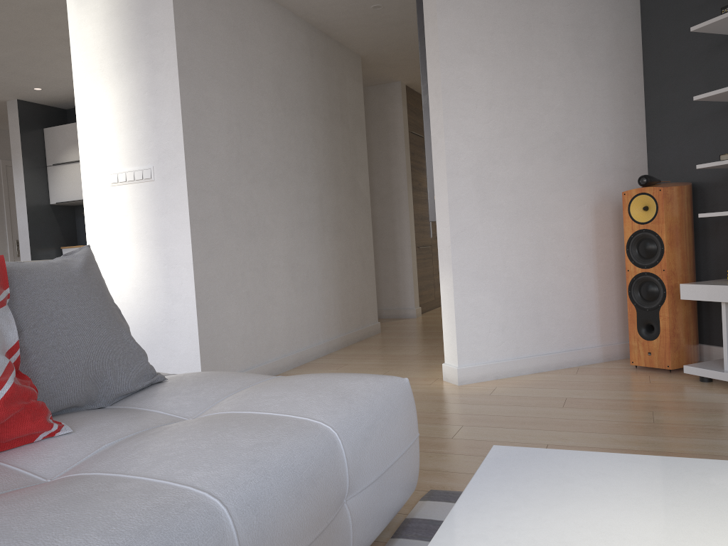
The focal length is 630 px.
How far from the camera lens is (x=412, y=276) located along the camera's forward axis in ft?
22.0

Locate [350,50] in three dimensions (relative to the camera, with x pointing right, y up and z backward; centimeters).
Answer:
(-12, 192, -544)

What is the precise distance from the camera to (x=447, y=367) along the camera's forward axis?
3.55 metres

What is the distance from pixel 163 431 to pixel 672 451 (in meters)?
1.79

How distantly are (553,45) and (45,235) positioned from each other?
5372 mm

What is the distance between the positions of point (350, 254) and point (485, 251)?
74.9 inches

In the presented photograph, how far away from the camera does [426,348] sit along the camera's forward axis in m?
4.72

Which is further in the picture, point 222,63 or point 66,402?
point 222,63

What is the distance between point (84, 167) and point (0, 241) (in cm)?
478

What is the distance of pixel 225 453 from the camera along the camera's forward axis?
3.86ft

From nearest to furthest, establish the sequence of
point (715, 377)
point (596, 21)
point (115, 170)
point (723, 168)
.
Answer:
point (715, 377), point (723, 168), point (115, 170), point (596, 21)

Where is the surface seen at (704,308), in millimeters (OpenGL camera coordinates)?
(1969, -203, -3642)

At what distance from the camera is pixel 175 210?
341cm

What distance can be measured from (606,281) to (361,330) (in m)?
2.18

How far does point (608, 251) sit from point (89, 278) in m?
3.08

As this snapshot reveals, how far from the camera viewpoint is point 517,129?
359 cm

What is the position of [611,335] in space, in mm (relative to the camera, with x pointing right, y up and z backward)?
(1513, -381, -3861)

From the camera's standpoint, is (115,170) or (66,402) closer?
(66,402)

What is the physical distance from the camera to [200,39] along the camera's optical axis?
353 centimetres

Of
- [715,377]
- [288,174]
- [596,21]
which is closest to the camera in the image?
[715,377]

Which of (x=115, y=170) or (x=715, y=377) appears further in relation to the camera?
(x=115, y=170)

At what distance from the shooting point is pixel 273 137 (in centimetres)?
421

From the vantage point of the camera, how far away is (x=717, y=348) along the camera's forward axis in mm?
3564
